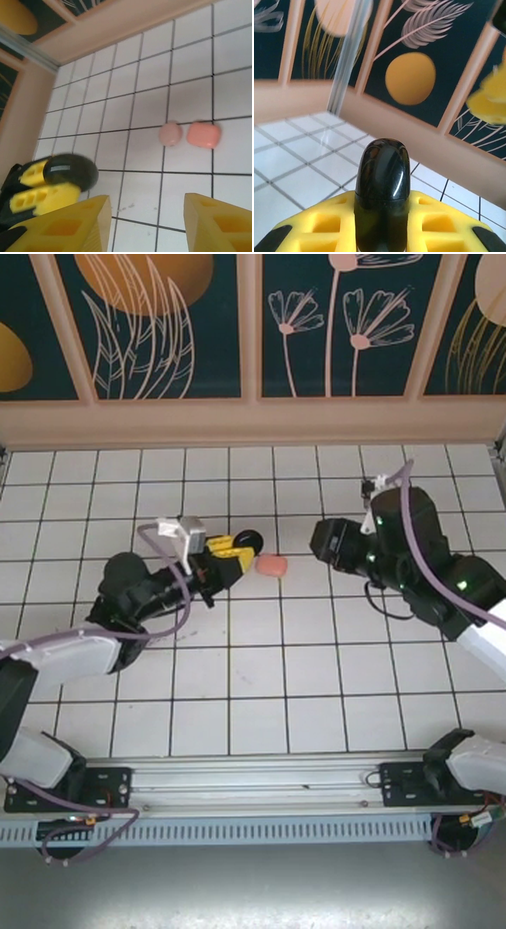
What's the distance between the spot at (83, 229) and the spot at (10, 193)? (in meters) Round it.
0.19
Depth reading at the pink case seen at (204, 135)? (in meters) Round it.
0.36
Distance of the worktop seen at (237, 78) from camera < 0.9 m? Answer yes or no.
Yes
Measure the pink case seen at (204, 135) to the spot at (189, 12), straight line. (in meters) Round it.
0.34
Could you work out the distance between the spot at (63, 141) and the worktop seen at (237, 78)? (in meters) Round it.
0.51
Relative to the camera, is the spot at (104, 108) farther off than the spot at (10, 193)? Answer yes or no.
Yes
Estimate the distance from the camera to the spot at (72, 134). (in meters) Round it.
0.64
